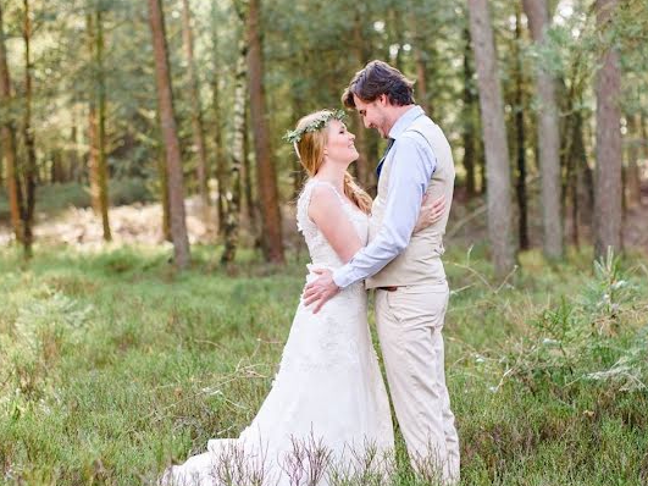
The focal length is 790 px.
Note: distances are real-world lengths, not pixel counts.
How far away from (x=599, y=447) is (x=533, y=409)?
0.79 metres

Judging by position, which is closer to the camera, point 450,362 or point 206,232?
point 450,362

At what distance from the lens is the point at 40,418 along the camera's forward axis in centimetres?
581

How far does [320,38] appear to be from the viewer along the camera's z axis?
2227 centimetres

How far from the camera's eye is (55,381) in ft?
23.6

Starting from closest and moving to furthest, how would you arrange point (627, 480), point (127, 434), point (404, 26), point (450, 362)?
point (627, 480) → point (127, 434) → point (450, 362) → point (404, 26)

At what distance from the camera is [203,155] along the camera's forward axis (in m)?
26.5

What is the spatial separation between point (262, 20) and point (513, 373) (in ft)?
56.7

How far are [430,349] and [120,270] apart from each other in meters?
16.0

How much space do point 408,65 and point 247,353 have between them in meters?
20.2

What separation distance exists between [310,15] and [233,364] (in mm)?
15784

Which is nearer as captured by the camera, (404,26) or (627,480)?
(627,480)

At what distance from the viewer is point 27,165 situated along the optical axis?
2211 cm

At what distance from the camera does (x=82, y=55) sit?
2646 cm

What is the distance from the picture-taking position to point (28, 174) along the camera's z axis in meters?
22.1

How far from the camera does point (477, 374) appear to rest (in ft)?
23.0

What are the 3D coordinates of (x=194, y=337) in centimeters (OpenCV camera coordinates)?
(-151, 111, 931)

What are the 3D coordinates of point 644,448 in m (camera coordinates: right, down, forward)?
(2.00, 1.28, 4.86)

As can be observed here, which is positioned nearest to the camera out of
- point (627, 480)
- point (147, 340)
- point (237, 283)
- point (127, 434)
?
point (627, 480)

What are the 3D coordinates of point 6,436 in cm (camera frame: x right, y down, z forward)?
(-206, 126, 520)

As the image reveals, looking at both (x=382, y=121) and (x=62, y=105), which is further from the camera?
(x=62, y=105)

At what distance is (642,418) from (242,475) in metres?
2.96

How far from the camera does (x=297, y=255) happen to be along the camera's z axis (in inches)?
798
